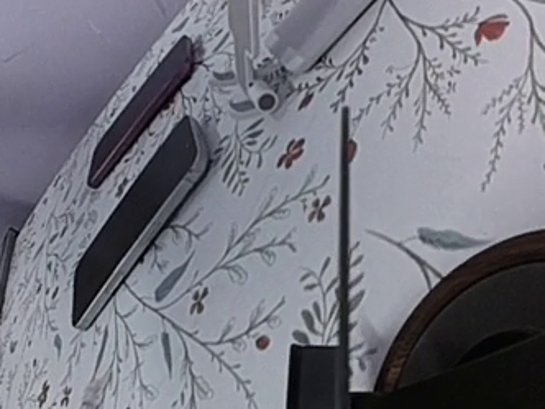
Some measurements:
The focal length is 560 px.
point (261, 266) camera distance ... 9.0 in
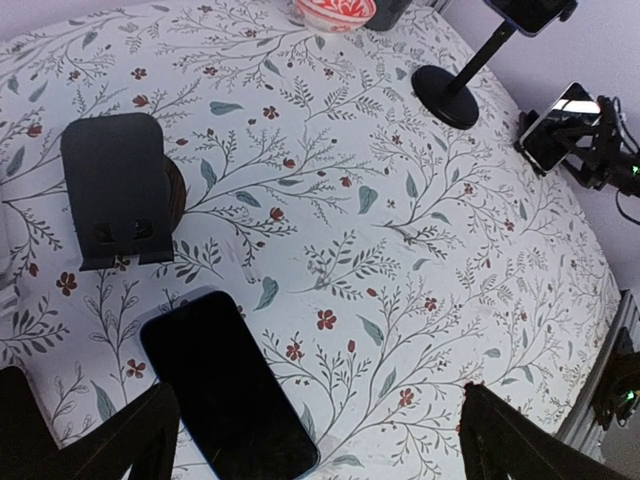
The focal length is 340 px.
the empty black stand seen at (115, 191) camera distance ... 7.5 in
